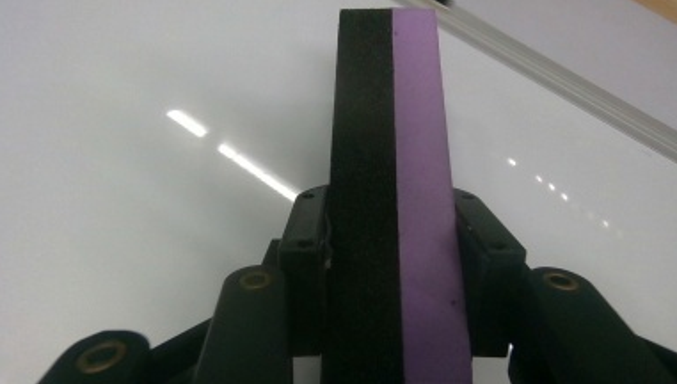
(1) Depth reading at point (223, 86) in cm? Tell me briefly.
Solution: Approximately 15.3 cm.
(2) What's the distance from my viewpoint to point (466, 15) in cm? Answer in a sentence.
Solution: The depth is 18.9 cm.
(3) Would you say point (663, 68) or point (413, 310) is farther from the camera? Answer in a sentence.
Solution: The more distant is point (663, 68).
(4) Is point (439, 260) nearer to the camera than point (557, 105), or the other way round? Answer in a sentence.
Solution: Point (439, 260) is nearer the lens.
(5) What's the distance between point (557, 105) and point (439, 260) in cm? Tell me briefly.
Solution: ~14.3 cm
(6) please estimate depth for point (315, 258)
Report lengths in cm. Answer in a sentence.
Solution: Its depth is about 6.3 cm.
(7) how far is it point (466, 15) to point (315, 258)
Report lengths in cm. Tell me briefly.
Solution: About 17.3 cm apart.
